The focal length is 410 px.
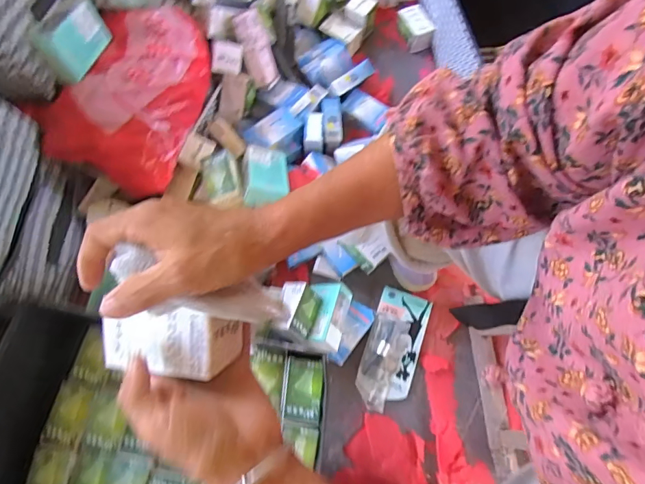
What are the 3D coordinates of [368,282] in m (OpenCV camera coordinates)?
(0.083, 0.074, 0.751)

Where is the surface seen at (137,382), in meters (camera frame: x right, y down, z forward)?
(-0.114, 0.086, 0.256)

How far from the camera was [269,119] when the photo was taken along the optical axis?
783 mm

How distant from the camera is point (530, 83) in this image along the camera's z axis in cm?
24.8

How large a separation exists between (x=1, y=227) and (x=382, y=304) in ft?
1.981

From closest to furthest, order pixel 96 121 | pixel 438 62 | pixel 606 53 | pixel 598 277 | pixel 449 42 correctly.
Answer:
pixel 606 53 < pixel 598 277 < pixel 96 121 < pixel 449 42 < pixel 438 62

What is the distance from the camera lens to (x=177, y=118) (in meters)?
0.680

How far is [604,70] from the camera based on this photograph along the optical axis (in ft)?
0.691

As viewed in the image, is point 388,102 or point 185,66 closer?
point 185,66

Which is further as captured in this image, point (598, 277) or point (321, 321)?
point (321, 321)

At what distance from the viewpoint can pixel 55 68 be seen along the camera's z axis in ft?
2.018

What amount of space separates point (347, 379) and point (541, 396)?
0.522 m

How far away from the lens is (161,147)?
670 millimetres

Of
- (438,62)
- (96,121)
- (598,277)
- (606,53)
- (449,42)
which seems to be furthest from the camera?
(438,62)

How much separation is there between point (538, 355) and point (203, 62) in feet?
2.171

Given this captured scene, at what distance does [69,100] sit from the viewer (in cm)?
62.1

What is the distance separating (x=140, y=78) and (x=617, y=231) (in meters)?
0.650

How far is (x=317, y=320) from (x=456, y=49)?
58.6cm

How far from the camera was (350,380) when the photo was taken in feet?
2.425

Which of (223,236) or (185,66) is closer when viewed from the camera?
(223,236)

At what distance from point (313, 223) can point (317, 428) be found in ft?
1.263

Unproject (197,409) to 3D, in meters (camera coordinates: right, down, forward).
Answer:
(-0.077, 0.102, 0.254)

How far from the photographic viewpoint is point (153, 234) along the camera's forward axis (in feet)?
0.834
